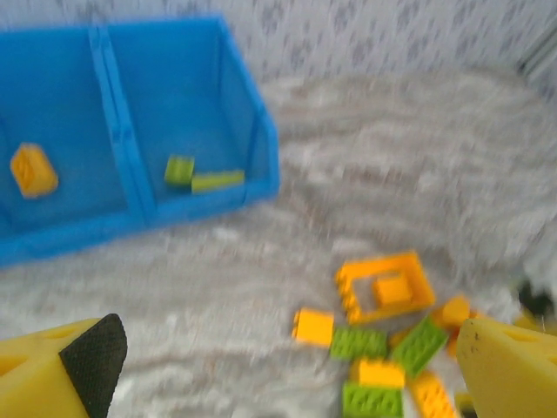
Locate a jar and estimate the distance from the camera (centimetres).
jar not visible

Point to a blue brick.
not in the image

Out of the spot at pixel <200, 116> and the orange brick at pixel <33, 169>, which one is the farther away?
spot at pixel <200, 116>

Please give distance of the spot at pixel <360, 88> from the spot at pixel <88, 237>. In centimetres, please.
47.8

